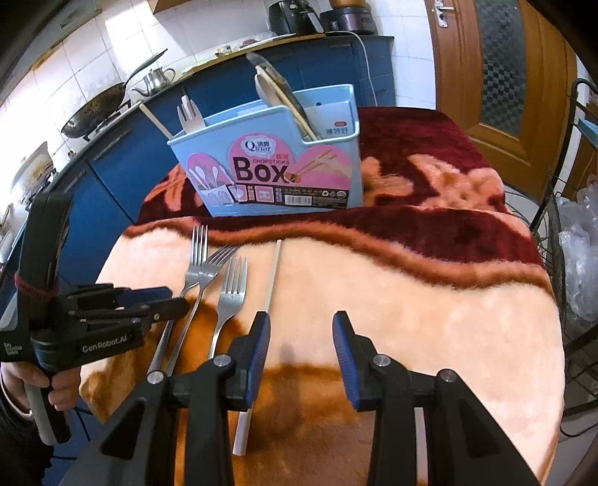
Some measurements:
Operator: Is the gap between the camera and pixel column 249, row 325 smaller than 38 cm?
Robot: yes
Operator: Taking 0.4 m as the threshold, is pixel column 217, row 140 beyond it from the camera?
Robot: no
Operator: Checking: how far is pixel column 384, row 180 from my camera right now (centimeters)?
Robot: 23.7 cm
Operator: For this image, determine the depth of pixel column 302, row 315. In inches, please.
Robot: 6.3 in
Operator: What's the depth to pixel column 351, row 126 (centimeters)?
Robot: 19.7 cm
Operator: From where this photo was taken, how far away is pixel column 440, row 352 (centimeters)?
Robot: 11.8 cm
